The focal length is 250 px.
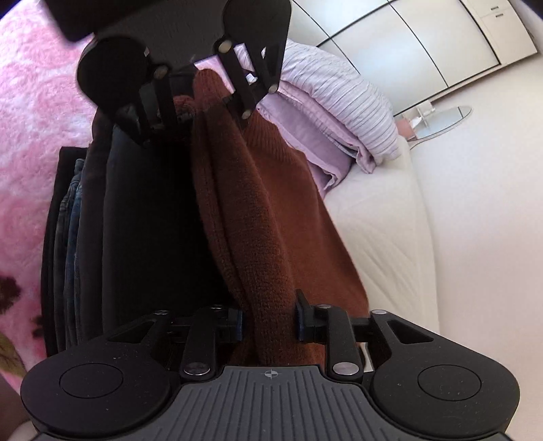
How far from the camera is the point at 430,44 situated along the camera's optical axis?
1276 mm

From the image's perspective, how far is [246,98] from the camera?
21.8 cm

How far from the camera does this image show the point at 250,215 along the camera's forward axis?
0.119m

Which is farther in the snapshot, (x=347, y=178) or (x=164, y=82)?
(x=347, y=178)

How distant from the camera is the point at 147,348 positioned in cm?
6.2

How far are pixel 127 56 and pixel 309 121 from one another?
77.2 cm

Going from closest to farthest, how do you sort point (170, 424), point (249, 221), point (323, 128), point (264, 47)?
1. point (170, 424)
2. point (249, 221)
3. point (264, 47)
4. point (323, 128)

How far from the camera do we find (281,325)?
10.6 centimetres

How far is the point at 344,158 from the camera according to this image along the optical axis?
2.896 ft

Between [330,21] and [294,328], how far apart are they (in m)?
2.304

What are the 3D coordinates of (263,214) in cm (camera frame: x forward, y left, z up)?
(11.9, 0.5, 1.0)

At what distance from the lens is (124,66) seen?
128 millimetres

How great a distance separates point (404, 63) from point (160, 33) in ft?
6.948

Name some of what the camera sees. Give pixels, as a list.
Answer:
- pink flowered blanket (34, 102)
- round glass table (441, 119)
- folded brown knit sweater (272, 221)
- white quilted mattress (390, 221)

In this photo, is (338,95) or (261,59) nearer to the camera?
(261,59)

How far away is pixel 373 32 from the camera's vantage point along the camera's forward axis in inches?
55.73

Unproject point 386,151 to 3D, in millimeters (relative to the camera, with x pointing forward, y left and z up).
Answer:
(755, -370, 278)

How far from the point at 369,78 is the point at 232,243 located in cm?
214.5
